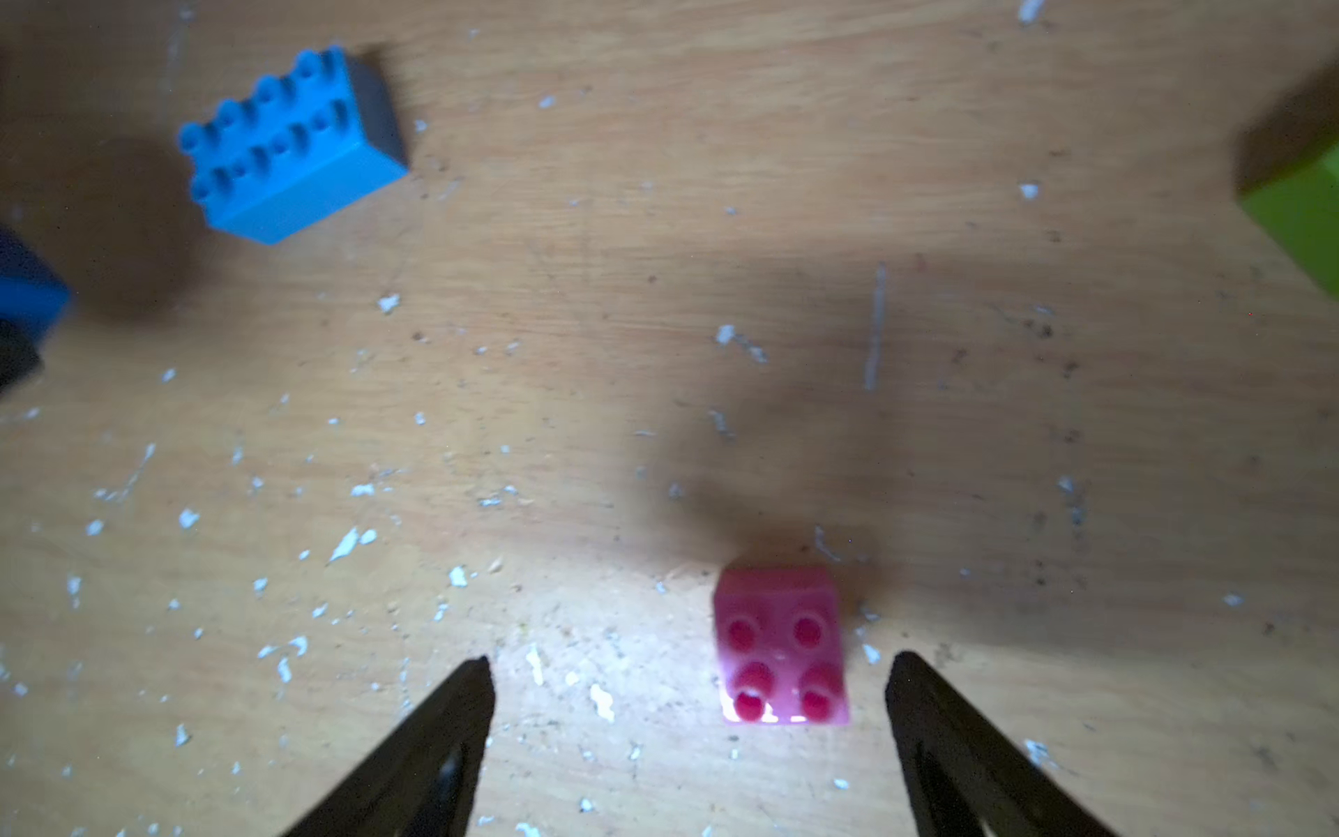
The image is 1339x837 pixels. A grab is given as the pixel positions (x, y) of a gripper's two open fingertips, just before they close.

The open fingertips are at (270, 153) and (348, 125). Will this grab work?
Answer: No

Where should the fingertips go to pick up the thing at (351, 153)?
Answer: [[360, 29], [412, 214]]

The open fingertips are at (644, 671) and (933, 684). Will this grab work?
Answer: Yes

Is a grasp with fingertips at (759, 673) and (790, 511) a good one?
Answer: No

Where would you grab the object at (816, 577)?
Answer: [[683, 632], [879, 634]]

